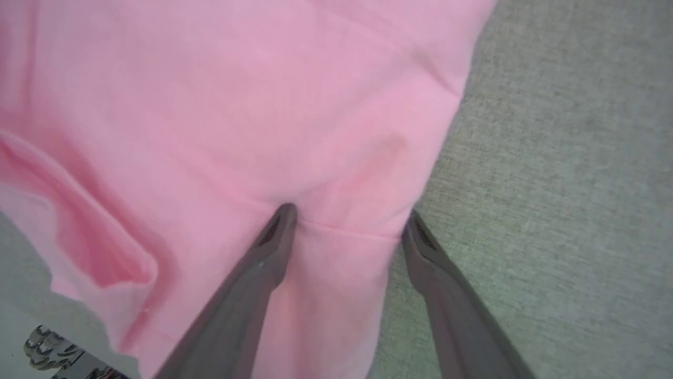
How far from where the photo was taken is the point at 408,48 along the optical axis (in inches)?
3.40

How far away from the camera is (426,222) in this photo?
93 mm

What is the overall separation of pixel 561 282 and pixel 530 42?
0.269 ft

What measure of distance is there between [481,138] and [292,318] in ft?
0.32

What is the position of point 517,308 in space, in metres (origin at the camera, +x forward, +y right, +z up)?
(0.088, 0.062, -0.042)

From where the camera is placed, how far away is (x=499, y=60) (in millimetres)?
88

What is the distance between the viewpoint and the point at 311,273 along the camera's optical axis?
9.8 centimetres

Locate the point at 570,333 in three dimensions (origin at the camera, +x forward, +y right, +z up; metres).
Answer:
(0.085, 0.080, -0.050)

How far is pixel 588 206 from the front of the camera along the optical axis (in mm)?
84

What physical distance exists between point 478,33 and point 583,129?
48 mm

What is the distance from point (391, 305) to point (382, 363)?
0.087ft

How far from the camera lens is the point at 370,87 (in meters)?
0.09

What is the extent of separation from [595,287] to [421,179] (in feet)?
0.22

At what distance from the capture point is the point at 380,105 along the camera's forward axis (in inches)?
3.55

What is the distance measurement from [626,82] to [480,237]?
7.1 cm

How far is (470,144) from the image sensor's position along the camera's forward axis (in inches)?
3.51

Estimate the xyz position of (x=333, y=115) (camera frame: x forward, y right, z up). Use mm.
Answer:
(93, -1, 26)

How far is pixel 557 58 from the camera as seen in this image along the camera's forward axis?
8.5 cm
